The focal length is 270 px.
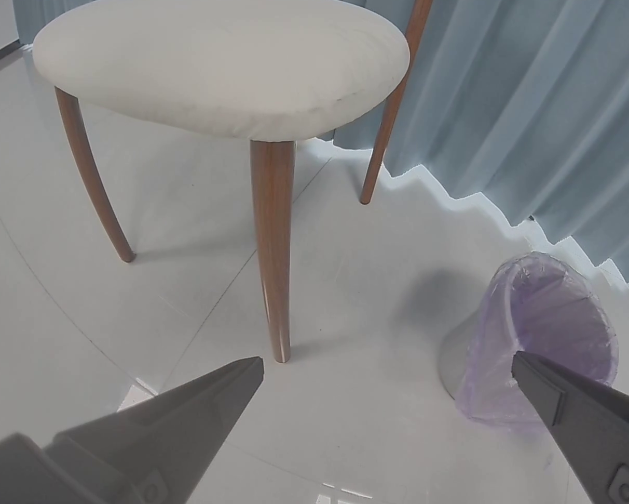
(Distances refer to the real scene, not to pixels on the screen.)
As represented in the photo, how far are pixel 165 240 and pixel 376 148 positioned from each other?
19.11 inches

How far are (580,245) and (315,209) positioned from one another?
0.862 m

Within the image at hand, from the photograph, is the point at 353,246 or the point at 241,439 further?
the point at 353,246

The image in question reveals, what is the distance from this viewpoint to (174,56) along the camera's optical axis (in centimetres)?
12.0

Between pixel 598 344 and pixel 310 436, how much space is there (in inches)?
18.16

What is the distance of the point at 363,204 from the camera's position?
2.179 ft

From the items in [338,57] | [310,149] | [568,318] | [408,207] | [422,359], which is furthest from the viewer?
[310,149]

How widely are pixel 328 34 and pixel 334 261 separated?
17.74 inches

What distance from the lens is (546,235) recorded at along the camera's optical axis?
628 millimetres

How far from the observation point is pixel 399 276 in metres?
0.559

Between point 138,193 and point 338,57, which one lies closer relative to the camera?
point 338,57

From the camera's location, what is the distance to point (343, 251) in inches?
22.97

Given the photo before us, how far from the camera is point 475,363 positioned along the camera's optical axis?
0.275 m

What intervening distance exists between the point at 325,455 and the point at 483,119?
2.468ft

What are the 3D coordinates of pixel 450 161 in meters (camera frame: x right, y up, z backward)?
(0.366, 0.249, -0.648)

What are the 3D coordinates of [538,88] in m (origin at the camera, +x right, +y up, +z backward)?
(0.475, 0.363, -0.391)

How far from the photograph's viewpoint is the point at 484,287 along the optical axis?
55.4 cm

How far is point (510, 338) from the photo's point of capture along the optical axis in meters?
0.248

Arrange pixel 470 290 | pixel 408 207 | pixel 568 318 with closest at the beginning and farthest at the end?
pixel 568 318, pixel 470 290, pixel 408 207

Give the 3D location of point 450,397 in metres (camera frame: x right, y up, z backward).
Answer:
(0.234, -0.276, -0.423)

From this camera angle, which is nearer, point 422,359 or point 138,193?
point 422,359

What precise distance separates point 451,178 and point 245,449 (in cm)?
76.1

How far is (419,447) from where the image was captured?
37.5cm
